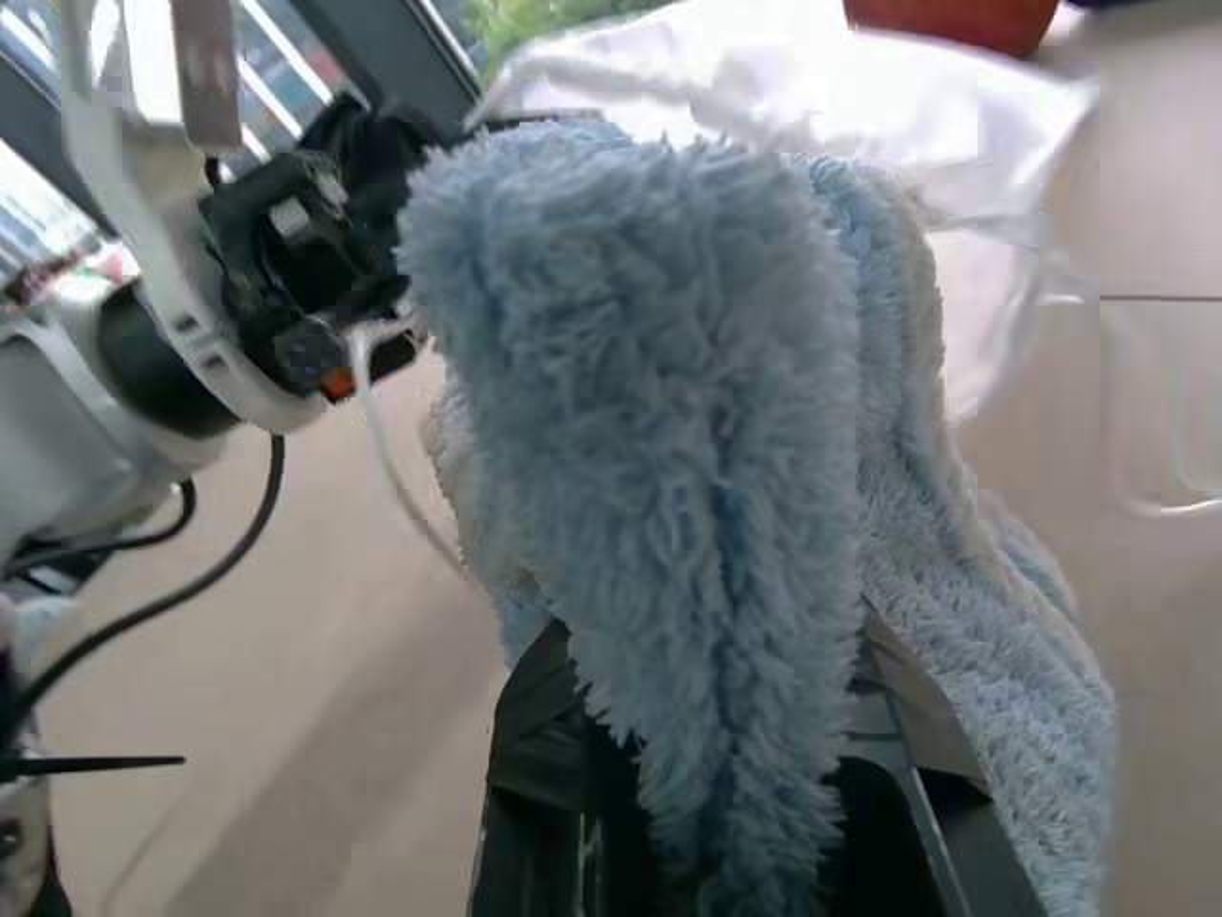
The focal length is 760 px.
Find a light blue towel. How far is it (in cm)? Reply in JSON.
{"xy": [587, 463], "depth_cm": 5.6}
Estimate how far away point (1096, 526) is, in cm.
21.1
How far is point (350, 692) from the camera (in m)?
0.352
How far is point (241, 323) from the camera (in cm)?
19.2
